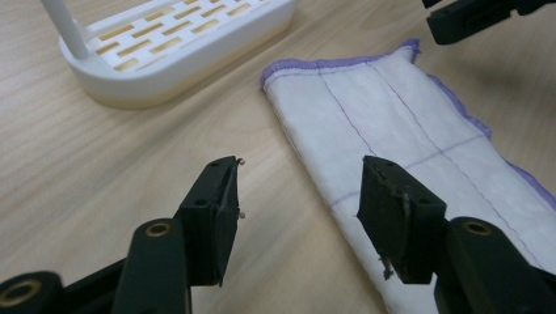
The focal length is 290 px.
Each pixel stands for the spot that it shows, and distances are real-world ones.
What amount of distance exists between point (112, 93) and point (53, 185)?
0.053 metres

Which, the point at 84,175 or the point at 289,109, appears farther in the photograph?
the point at 289,109

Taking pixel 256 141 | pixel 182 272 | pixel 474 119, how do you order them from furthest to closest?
pixel 474 119
pixel 256 141
pixel 182 272

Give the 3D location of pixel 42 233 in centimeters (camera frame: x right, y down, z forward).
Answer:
(-10.3, 3.3, 12.4)

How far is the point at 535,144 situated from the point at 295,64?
7.12 inches

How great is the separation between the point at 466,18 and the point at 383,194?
155mm

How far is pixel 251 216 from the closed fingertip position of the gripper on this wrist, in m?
0.043

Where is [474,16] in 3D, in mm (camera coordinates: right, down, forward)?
(119, -86, 171)

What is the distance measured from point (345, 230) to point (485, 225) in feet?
0.272

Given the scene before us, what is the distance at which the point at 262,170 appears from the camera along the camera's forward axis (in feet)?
0.514

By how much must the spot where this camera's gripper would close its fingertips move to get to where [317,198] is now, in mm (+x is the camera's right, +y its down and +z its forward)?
(12, 15, 40)

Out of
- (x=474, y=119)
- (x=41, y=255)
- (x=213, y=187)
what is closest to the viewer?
(x=213, y=187)

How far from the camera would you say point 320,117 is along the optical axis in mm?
180

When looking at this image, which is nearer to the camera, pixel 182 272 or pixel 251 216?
pixel 182 272

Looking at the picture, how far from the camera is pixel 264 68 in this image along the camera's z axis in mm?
197

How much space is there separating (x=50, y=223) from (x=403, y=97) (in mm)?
217

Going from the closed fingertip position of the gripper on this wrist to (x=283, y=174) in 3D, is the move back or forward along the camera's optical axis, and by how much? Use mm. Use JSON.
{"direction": "forward", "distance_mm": 44}

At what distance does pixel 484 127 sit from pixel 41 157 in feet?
0.886

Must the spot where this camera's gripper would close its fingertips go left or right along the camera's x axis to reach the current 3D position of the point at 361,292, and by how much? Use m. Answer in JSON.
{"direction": "right", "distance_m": 0.029}

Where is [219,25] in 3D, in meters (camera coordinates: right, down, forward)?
(-0.040, -0.090, 0.193)

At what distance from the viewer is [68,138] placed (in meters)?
0.148

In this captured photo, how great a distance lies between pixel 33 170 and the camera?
13.7cm

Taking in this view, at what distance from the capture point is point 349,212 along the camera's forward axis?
0.150 metres

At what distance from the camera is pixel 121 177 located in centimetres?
14.2

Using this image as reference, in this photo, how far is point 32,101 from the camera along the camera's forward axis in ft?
0.509

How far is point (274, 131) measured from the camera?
6.74 inches

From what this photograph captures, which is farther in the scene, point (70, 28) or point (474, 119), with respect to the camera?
point (474, 119)
